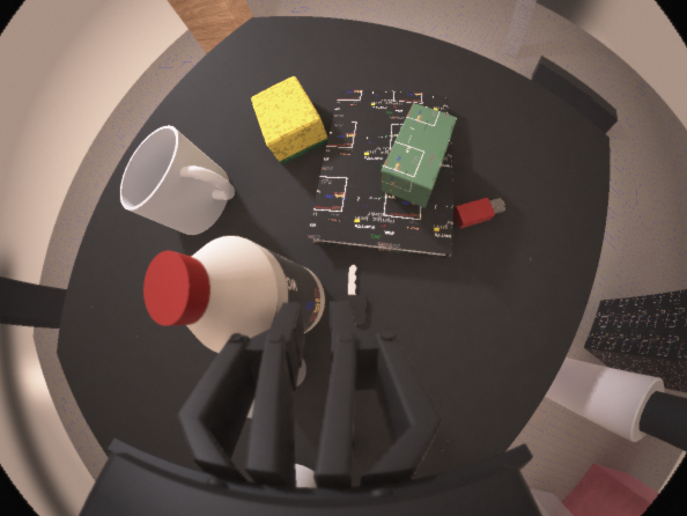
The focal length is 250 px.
> Checking: how far is the sponge at column 288, row 120 from the mug at column 175, row 191?
a) 0.248 m
b) 0.123 m
b
> Checking: how far is pixel column 410, row 53 from pixel column 472, row 167?
a) 0.085 m
b) 0.195 m
c) 0.128 m
b
> Checking: how far is the plug at column 478, row 212 from the box at column 418, row 154?
a) 0.018 m
b) 0.036 m
c) 0.073 m
c
> Checking: how far is pixel column 366, row 406 from the book at column 359, row 181?
a) 0.194 m
b) 0.102 m
c) 0.371 m
a
> Checking: how far is pixel column 228, row 123 from the bottle at column 228, row 289?
a) 0.279 m
b) 0.565 m
c) 0.138 m
a
